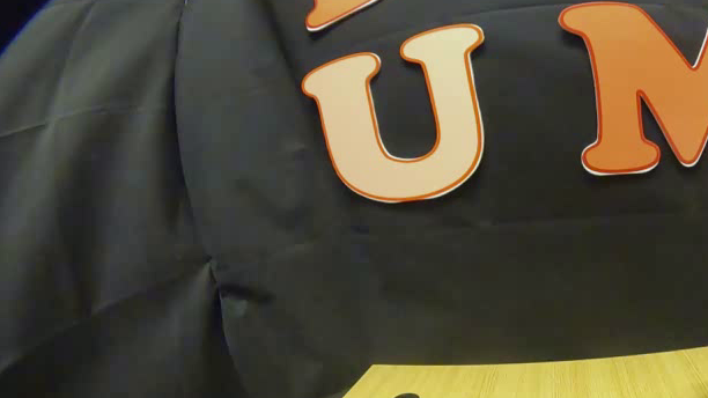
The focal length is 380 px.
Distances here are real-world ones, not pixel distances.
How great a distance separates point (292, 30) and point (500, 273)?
26.85 inches

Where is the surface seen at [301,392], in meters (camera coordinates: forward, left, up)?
(0.734, 0.151, -0.475)

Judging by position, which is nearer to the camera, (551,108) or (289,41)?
(551,108)

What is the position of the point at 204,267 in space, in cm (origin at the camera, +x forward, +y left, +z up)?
(72.8, 32.3, -13.9)

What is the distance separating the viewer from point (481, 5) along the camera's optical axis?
0.50 metres

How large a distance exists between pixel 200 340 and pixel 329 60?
2.122 ft

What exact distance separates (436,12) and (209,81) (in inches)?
18.94

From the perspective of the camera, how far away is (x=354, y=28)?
625mm

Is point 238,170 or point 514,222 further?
point 238,170

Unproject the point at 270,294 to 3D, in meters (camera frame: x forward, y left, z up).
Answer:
(0.740, 0.183, -0.210)

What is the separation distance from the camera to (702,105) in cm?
34.0

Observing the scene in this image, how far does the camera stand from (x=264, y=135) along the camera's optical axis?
2.447 ft

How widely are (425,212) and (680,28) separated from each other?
54.7 centimetres

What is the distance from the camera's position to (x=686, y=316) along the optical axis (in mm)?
393

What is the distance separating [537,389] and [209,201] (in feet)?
2.43

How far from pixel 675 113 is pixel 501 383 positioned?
58.7 centimetres

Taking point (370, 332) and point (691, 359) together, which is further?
point (370, 332)

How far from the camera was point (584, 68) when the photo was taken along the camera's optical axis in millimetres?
437

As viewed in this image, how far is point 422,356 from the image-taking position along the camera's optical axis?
2.221 ft

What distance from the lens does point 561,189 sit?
0.49 m

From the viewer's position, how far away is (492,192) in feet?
1.80
